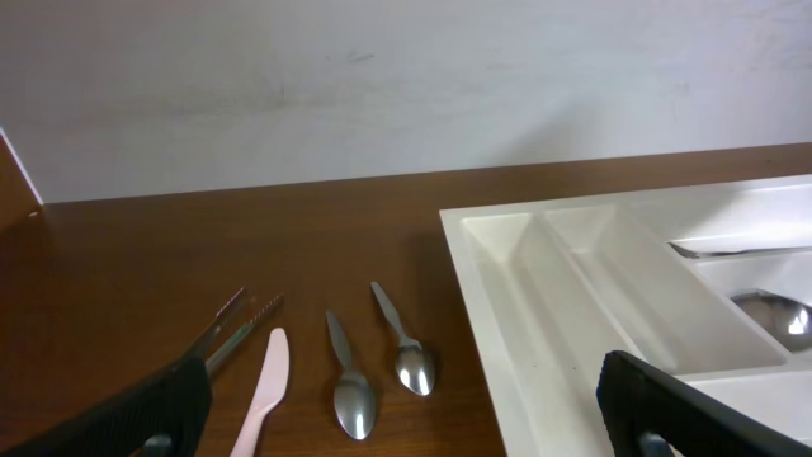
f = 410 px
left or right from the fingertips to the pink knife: left
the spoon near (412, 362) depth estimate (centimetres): 29.8
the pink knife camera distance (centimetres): 30.2
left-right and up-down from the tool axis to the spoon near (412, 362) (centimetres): 0.4 to the right / 14.5 down
